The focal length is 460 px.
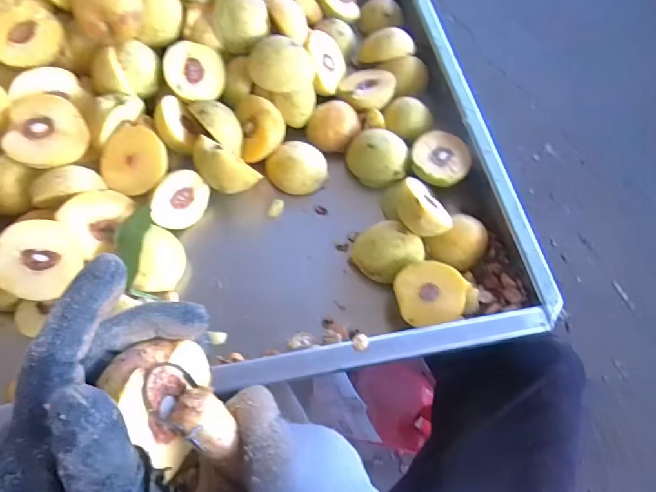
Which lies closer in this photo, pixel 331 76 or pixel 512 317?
pixel 512 317

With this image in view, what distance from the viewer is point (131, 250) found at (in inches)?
16.56

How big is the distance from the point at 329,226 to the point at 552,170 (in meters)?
0.739

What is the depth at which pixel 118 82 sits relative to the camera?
18.66 inches

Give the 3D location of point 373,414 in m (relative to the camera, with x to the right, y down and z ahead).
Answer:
(0.066, 0.245, 0.674)

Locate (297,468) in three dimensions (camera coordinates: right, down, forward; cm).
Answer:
(-1.4, 10.1, 21.1)

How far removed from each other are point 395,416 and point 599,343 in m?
0.458

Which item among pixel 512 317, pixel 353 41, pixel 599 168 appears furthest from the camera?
pixel 599 168

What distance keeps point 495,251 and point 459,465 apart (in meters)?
0.212

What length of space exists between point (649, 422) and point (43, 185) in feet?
3.133

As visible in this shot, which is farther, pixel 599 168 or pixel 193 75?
pixel 599 168

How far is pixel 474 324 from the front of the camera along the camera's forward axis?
0.411 metres

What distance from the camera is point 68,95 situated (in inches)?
18.57

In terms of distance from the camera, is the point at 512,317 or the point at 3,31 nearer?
the point at 512,317

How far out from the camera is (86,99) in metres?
0.481

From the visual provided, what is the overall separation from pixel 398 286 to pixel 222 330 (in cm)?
17.3

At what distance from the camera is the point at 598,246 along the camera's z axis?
950mm

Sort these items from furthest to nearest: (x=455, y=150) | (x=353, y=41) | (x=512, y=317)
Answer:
(x=353, y=41), (x=455, y=150), (x=512, y=317)

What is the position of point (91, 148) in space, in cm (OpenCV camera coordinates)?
(-23.4, -9.6, 46.0)

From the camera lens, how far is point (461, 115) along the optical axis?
53.1cm

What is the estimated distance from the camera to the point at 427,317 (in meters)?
0.436

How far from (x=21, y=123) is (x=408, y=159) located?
0.388m

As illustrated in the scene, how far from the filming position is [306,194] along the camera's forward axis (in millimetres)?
516
